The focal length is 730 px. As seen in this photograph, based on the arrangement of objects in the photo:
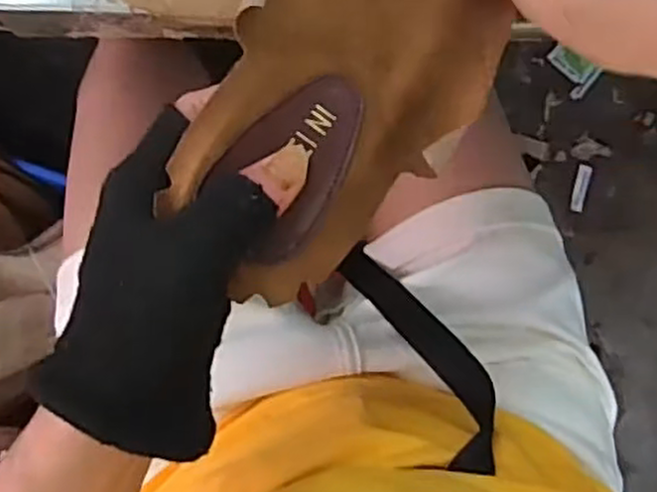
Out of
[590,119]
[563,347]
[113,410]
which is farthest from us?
[590,119]

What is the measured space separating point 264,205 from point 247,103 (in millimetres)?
39

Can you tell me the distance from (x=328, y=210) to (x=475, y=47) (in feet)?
0.289

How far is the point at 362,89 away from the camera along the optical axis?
0.266 m

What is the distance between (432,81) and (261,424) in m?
0.218

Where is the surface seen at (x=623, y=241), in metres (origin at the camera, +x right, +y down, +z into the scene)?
(0.443, -0.012, 1.100)

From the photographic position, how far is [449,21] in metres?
0.278

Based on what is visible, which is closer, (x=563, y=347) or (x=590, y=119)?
(x=563, y=347)

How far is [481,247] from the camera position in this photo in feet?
1.539

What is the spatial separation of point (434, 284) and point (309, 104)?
234mm

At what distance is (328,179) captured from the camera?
0.856 feet

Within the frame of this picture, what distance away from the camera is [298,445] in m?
0.379

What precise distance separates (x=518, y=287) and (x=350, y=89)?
24.4cm

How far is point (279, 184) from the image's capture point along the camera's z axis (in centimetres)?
24.8

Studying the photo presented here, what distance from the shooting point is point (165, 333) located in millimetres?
248

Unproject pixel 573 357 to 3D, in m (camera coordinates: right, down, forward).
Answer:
(0.158, 0.069, 0.482)

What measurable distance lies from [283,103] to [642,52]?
13.0 centimetres

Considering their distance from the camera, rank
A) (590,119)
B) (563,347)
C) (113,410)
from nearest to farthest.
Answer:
(113,410)
(563,347)
(590,119)

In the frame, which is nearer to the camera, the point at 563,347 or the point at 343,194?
the point at 343,194

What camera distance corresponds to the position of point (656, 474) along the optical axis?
1.141 meters

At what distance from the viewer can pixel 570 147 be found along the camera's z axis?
105.7 cm

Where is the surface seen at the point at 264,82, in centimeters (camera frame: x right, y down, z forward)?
(-2.3, -5.9, 25.2)
